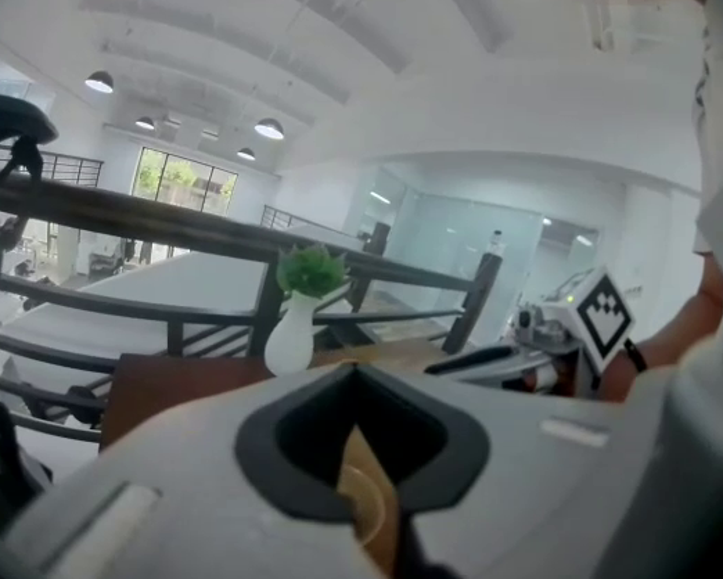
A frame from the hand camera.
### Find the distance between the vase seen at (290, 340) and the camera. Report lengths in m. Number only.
0.40

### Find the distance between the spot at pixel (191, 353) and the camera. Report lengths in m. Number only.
1.75

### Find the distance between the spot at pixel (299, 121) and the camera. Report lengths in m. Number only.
3.98

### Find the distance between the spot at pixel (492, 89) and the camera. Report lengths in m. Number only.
1.35

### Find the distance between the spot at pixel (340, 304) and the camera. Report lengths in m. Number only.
2.74

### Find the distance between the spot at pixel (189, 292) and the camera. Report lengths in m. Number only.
1.59

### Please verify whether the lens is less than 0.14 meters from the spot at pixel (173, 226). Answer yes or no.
no

